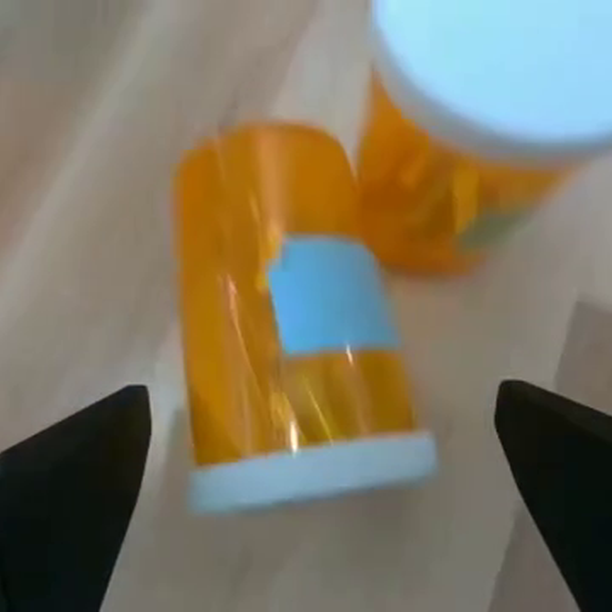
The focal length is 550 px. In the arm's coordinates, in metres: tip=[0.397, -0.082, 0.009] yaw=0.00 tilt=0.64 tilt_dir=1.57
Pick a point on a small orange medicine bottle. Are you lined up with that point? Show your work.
Small orange medicine bottle: at (291, 368)
Where the gripper would land if lowered vertically: (321, 407)
Offset right in the picture ≈ -0.007 m
Offset up in the picture ≈ 0.003 m
Picture right, in the arm's axes = (cos(yaw), sin(yaw)) = (cos(0.00), sin(0.00)) = (1.000, 0.000)
Picture up, in the arm's axes = (-sin(yaw), cos(yaw)) = (0.000, 1.000)
Move = offset right × picture right + offset up × picture up = -0.007 × (1.000, 0.000) + 0.003 × (0.000, 1.000) = (-0.007, 0.003) m
Goal = tip + move = (0.397, -0.082) + (-0.007, 0.003) = (0.390, -0.079) m
Distance to move = √((-0.007)² + 0.003²) = 0.008 m
Lined up (within 0.02 m)? 0.008 < 0.02, so yes
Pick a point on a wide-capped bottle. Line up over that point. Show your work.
Wide-capped bottle: at (521, 102)
Where the gripper would land if lowered vertically: (321, 407)
Offset right in the picture ≈ 0.022 m
Offset up in the picture ≈ 0.032 m
Picture right, in the arm's axes = (cos(yaw), sin(yaw)) = (cos(0.00), sin(0.00)) = (1.000, 0.000)
Picture up, in the arm's axes = (-sin(yaw), cos(yaw)) = (0.000, 1.000)
Move = offset right × picture right + offset up × picture up = 0.022 × (1.000, 0.000) + 0.032 × (0.000, 1.000) = (0.022, 0.032) m
Goal = tip + move = (0.397, -0.082) + (0.022, 0.032) = (0.419, -0.050) m
Distance to move = √(0.022² + 0.032²) = 0.039 m
Lined up before moving (within 0.02 m)? 0.039 ≥ 0.02, so no
